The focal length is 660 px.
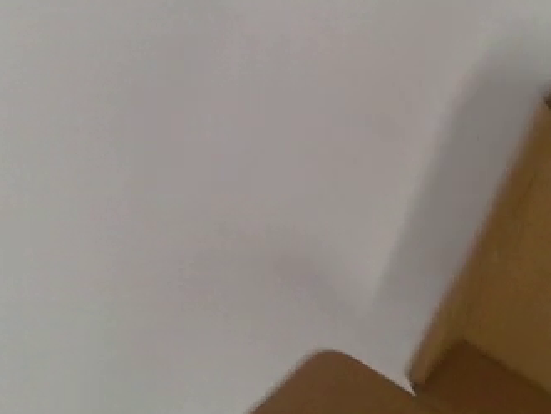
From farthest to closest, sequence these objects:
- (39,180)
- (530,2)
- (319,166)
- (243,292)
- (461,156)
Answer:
(39,180), (243,292), (319,166), (461,156), (530,2)

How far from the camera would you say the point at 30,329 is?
386 mm

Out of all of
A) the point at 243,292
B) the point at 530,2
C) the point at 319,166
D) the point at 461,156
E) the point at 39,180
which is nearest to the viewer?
the point at 530,2

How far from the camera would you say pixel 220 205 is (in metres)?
0.30

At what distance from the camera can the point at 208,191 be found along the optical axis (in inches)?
11.77

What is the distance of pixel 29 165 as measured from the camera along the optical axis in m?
0.36

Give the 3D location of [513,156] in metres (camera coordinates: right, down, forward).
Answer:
(0.082, -0.018, 0.228)

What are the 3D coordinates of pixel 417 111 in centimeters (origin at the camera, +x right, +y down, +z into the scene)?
(5.3, -3.5, 24.2)

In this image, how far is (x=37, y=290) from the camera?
376mm

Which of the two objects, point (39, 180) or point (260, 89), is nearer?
point (260, 89)

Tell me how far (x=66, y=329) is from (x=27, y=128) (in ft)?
0.37

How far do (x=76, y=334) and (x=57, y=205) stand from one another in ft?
0.24

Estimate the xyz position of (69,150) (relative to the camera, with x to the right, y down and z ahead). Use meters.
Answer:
(-0.108, -0.030, 0.341)

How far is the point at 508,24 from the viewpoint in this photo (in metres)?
0.22

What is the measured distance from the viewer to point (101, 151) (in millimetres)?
329

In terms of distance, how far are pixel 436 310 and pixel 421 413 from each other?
5.2cm

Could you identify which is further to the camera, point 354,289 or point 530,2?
point 354,289

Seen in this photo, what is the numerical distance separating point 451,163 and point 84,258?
0.20 meters

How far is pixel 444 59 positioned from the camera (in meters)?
0.23

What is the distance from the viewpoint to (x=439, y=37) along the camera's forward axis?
23.2 centimetres

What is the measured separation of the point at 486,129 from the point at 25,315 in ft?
0.93

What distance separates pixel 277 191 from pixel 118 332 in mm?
129

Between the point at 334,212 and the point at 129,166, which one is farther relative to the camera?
the point at 129,166
